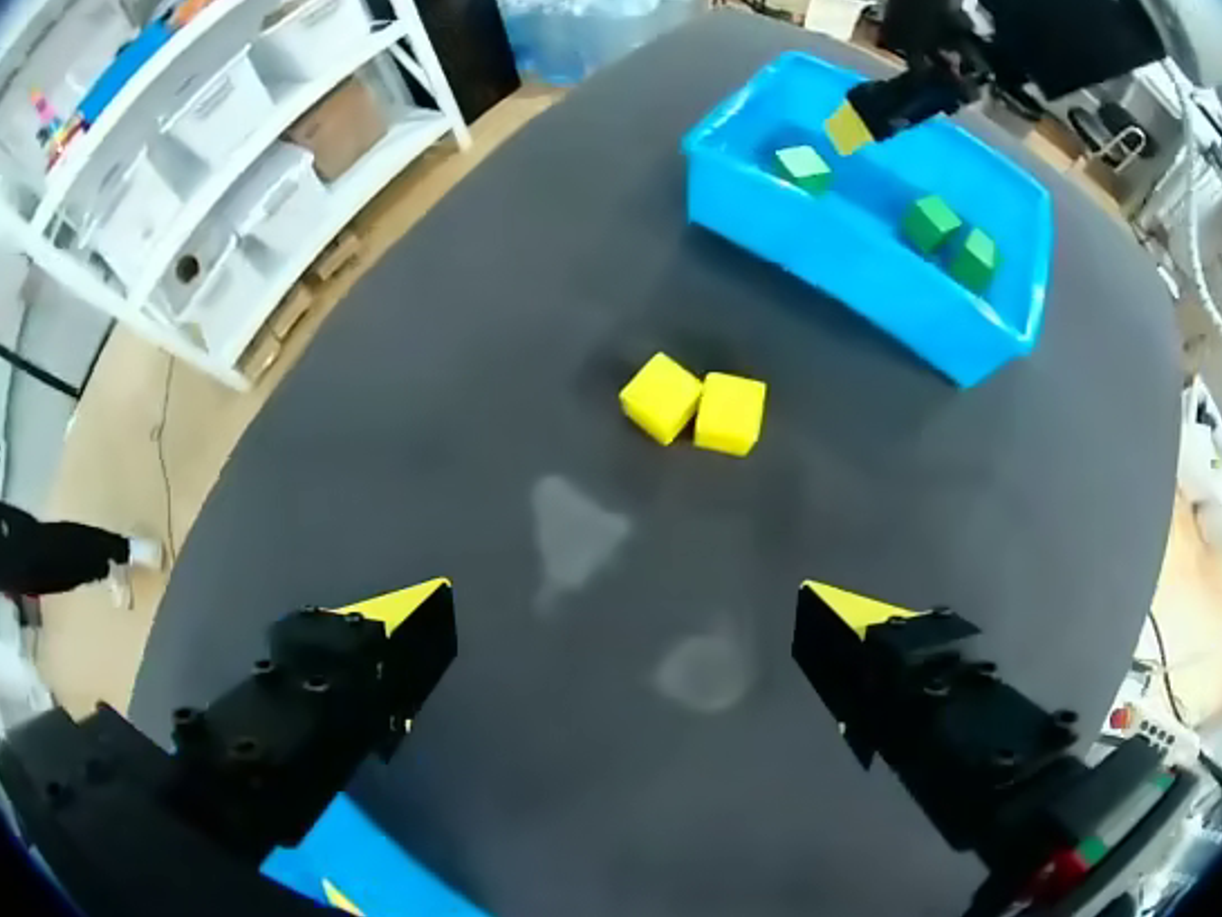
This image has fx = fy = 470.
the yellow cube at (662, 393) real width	3.6 centimeters
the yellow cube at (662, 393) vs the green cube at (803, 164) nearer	the yellow cube
